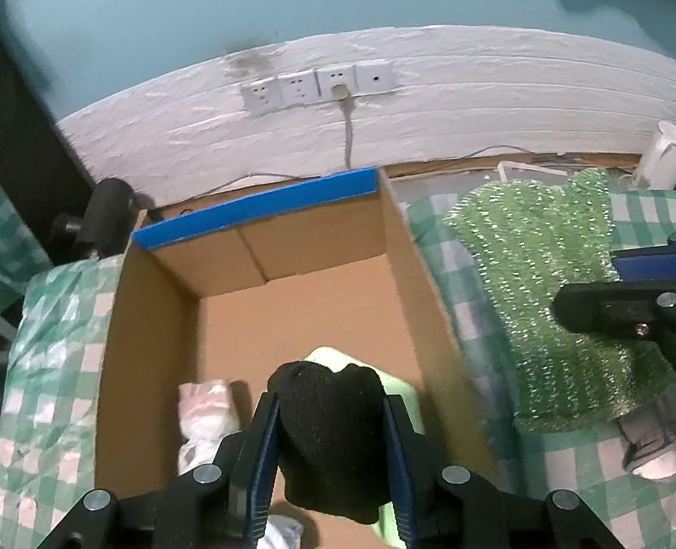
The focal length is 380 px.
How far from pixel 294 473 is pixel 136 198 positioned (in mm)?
1049

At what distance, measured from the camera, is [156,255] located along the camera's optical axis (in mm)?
315

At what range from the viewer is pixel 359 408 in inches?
4.07

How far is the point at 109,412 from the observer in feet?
0.67

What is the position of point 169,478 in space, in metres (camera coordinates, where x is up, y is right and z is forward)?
(-0.160, -0.135, 0.244)

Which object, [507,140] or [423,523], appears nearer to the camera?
[423,523]

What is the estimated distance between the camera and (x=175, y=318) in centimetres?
33.5

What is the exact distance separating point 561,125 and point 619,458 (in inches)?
36.06

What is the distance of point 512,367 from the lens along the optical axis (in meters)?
0.27

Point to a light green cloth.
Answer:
(398,390)

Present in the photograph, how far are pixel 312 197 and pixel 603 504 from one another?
344mm

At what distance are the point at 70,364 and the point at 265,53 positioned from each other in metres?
0.68

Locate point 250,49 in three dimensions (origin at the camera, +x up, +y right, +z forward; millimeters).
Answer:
(476, -177, 666)

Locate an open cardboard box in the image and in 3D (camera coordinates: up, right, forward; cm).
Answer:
(301, 305), at (-2.9, -3.5, 35.0)

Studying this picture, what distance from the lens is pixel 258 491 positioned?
71mm

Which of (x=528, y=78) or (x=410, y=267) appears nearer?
(x=410, y=267)

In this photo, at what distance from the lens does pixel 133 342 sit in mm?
257

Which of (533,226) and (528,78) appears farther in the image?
(528,78)

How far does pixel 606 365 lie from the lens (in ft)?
0.35

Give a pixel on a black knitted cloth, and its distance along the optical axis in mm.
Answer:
(331, 445), 96 mm
